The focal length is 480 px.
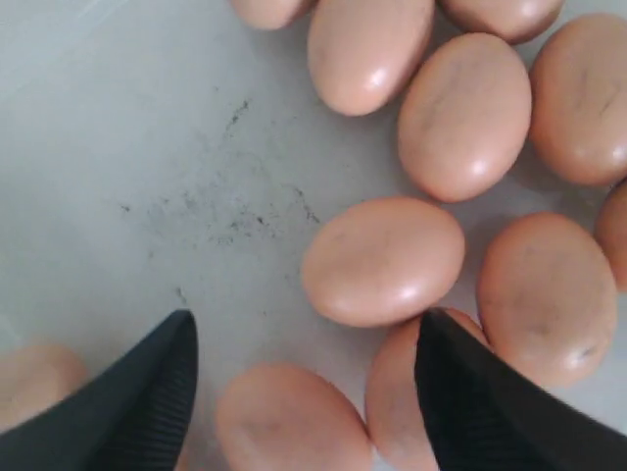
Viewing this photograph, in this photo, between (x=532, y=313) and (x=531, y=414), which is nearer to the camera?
(x=531, y=414)

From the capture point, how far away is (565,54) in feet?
0.523

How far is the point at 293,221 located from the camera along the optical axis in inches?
8.08

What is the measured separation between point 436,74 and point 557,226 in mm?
65

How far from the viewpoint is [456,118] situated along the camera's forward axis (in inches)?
6.34

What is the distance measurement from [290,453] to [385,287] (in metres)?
0.064

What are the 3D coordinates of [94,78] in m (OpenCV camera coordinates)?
(-0.097, -0.061, 0.217)

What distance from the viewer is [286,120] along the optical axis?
0.208m

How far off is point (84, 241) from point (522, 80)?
0.187 m

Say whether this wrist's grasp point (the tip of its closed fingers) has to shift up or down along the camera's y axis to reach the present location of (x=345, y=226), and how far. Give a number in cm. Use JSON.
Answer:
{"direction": "up", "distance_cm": 2.8}

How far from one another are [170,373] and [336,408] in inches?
3.37

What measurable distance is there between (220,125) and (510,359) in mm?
145

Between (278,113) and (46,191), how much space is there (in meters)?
0.110

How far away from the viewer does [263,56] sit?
0.211 meters

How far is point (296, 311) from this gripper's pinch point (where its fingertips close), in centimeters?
8.4

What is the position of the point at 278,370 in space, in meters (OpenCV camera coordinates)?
(-0.012, 0.055, 0.170)

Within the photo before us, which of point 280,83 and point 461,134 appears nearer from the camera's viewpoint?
point 461,134

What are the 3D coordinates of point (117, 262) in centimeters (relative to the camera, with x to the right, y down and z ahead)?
(-8.5, 2.1, 21.2)

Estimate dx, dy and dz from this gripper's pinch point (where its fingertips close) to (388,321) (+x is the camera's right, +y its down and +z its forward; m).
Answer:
(0.026, 0.004, 0.042)

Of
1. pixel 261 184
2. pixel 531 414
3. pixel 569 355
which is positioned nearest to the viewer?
pixel 531 414

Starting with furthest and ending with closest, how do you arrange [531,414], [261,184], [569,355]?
[261,184] > [569,355] > [531,414]

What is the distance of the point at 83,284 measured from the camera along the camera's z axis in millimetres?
214

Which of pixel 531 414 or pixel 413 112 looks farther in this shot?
pixel 413 112

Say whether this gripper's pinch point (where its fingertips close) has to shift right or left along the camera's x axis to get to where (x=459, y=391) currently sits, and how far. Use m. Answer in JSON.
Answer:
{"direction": "right", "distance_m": 0.028}

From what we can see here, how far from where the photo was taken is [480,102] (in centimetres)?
16.1

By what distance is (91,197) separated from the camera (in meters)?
0.215

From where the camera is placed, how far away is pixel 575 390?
0.193m
